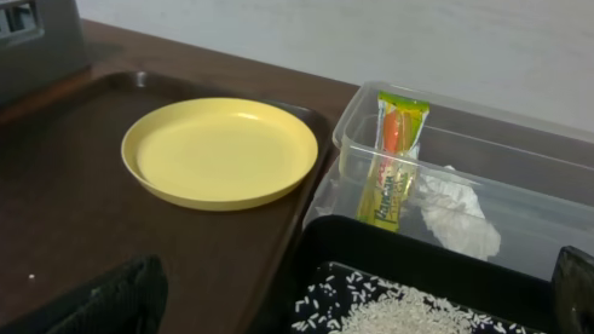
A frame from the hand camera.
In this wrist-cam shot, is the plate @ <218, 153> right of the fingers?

nope

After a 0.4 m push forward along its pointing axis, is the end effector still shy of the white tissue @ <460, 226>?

nope

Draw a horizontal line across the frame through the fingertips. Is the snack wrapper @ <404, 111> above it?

Yep.

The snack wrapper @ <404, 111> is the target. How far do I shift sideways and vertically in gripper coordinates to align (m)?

Move 0.046 m right and 0.051 m down.

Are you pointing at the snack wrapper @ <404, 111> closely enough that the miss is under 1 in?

nope

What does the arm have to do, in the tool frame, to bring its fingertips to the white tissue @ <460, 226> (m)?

It's 0.090 m right, 0.130 m down and 0.198 m forward in the gripper's frame.

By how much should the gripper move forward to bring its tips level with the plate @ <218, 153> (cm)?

The plate @ <218, 153> is 28.8 cm ahead.

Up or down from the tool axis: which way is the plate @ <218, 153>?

To aim directly at the plate @ <218, 153>, the end effector must shift, in its own frame, down.

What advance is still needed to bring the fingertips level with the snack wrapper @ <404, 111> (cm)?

Approximately 25.8 cm.

